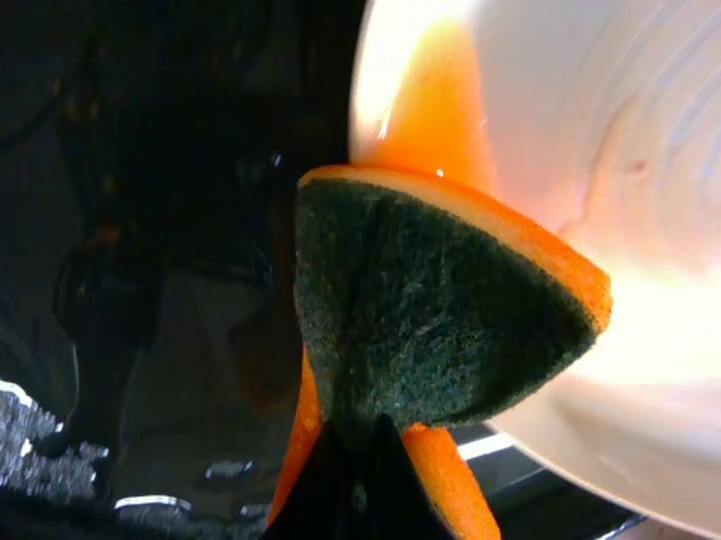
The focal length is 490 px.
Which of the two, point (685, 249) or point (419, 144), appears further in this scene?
point (685, 249)

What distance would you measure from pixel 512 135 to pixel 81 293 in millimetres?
101

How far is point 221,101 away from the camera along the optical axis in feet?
0.309

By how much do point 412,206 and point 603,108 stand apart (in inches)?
2.30

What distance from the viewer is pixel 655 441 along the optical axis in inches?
5.81

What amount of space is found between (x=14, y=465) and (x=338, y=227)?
102 mm

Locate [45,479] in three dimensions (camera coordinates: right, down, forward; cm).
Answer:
(-7.9, 5.3, 12.2)

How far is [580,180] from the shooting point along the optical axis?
4.60 inches

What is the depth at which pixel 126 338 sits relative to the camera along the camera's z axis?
11.2 centimetres

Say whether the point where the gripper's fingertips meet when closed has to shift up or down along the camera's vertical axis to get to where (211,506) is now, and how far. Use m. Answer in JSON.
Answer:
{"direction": "down", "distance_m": 0.036}

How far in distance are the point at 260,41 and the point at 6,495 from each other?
12.5 centimetres

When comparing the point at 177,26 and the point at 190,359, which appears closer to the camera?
the point at 177,26

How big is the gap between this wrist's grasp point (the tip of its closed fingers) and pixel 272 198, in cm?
5.4

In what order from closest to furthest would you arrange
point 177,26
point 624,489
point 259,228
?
point 177,26 → point 259,228 → point 624,489

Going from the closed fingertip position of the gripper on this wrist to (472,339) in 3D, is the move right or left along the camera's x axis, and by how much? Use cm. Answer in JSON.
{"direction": "right", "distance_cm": 2.1}

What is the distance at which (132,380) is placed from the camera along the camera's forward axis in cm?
11.8

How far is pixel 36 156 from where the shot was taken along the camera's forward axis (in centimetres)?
9.0

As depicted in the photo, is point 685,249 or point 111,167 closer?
point 111,167

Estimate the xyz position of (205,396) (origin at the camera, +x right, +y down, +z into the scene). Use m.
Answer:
(-0.040, 0.033, 0.126)

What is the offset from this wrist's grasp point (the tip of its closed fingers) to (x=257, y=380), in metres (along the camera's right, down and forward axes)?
(-0.027, -0.005, 0.033)

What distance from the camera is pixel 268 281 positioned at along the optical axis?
0.115 meters

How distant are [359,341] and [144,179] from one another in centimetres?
5.3

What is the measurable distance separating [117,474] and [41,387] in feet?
0.111

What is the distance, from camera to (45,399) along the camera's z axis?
113mm

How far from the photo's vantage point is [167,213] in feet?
0.333

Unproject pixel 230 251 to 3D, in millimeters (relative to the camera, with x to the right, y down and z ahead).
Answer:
(-29, -4, 109)

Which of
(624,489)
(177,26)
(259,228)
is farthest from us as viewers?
(624,489)
